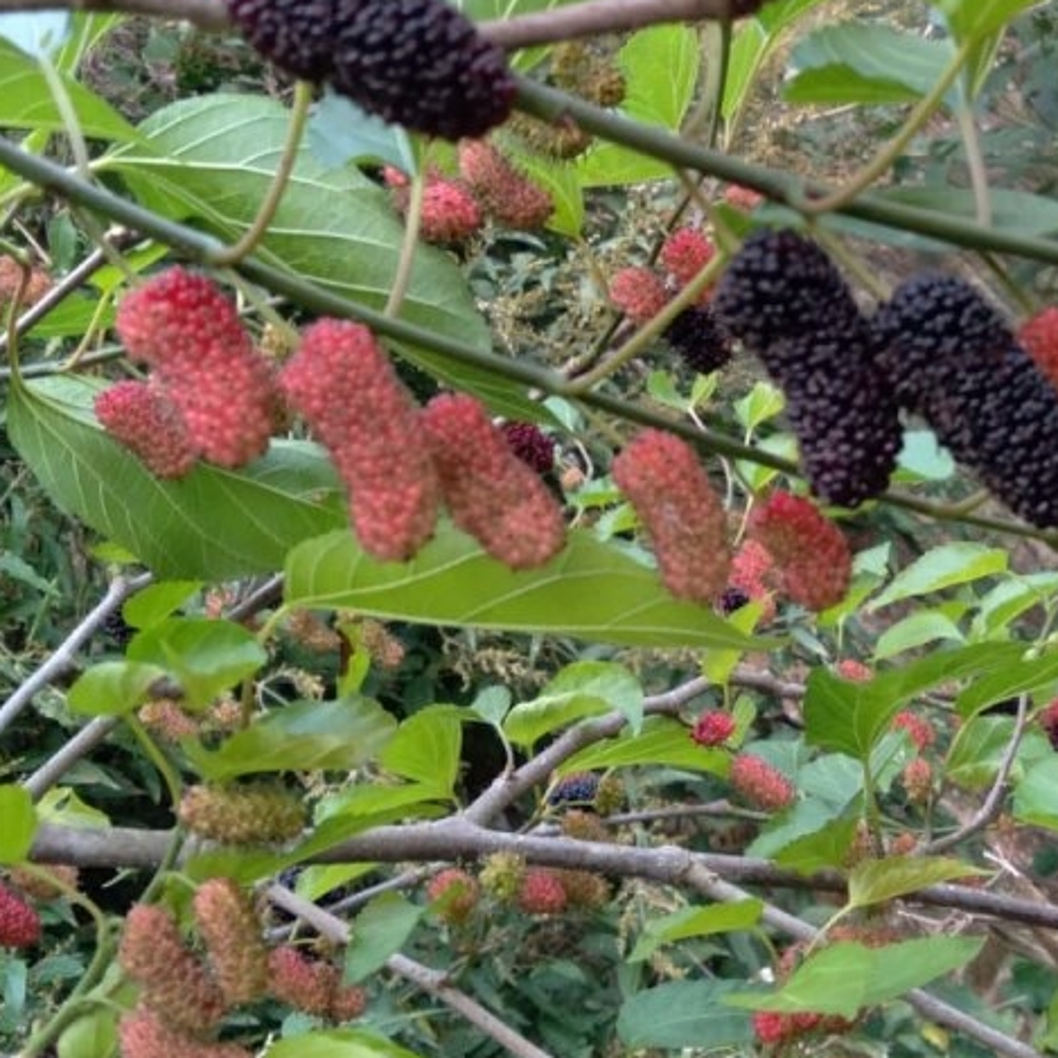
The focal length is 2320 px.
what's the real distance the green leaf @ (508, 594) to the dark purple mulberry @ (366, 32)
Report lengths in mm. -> 74 millimetres
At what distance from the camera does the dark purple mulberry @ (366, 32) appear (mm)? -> 172 millimetres
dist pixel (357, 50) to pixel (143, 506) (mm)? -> 109 millimetres
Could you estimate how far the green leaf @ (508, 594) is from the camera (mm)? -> 227 millimetres
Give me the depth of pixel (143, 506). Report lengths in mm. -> 263 millimetres
